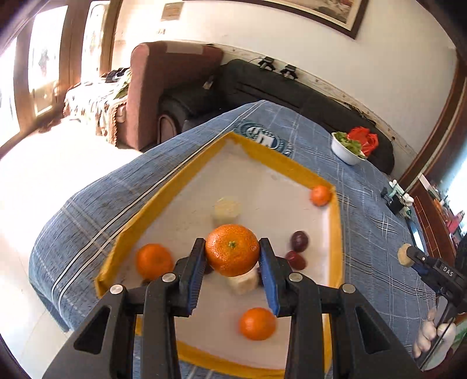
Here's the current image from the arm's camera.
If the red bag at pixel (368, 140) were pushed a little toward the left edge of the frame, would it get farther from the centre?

no

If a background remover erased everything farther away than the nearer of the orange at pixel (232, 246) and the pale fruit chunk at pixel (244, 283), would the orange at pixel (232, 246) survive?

yes

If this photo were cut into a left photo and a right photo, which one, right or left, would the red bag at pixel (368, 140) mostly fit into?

right

